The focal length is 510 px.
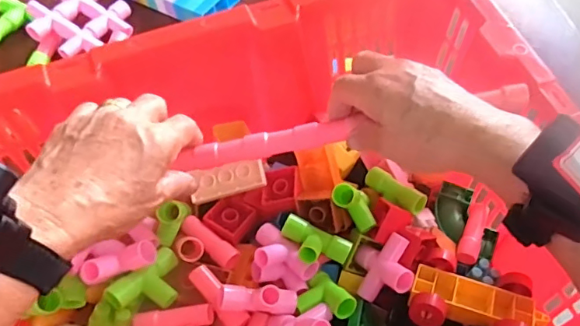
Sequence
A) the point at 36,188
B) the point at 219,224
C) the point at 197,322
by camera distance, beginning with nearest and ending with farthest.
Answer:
the point at 36,188, the point at 197,322, the point at 219,224

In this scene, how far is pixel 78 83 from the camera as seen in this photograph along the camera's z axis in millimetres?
393

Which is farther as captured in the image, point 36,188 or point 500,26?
point 500,26

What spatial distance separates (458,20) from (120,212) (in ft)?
0.99

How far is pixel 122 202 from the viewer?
1.022 ft

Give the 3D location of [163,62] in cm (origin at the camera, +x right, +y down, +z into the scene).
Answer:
(-9.2, -7.3, 41.0)

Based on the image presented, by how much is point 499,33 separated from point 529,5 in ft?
0.99

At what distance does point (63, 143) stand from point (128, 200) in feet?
0.17

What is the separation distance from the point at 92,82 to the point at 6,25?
313 millimetres

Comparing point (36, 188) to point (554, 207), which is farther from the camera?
point (36, 188)

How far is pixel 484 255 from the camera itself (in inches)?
16.75

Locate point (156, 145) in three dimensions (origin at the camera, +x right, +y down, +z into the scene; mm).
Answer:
(-81, -9, 332)

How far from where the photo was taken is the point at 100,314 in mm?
383

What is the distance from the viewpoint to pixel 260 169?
43.2 cm

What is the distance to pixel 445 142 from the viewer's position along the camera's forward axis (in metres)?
0.29

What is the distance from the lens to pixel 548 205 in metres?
0.23

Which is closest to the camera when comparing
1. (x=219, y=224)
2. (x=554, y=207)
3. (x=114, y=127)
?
(x=554, y=207)

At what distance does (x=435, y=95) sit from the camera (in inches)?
11.97

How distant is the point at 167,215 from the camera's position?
0.42 m

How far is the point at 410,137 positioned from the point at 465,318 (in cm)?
15.8

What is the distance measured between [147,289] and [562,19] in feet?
1.85

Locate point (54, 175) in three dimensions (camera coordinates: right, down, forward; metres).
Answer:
(-0.130, 0.009, 0.306)
